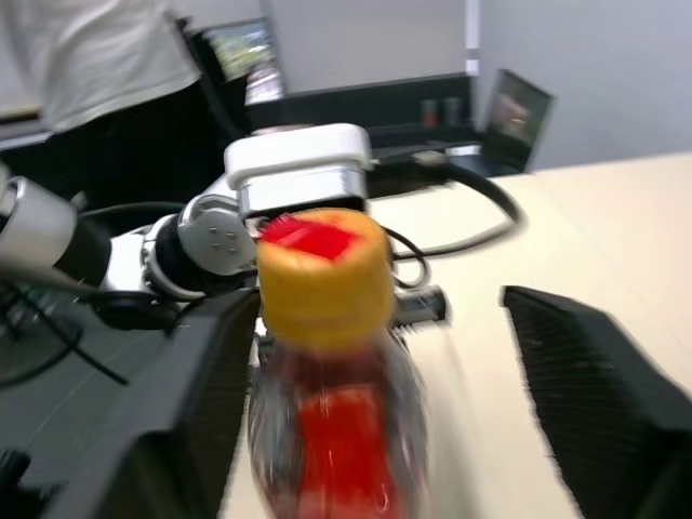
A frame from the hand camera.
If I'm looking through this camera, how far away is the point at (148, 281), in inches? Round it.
12 inches

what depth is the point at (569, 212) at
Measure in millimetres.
563 millimetres

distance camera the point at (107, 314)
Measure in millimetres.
320 millimetres

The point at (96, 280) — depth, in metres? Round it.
0.31 metres

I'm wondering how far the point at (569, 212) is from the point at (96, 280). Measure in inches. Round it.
22 inches

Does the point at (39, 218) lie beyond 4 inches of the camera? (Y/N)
Y

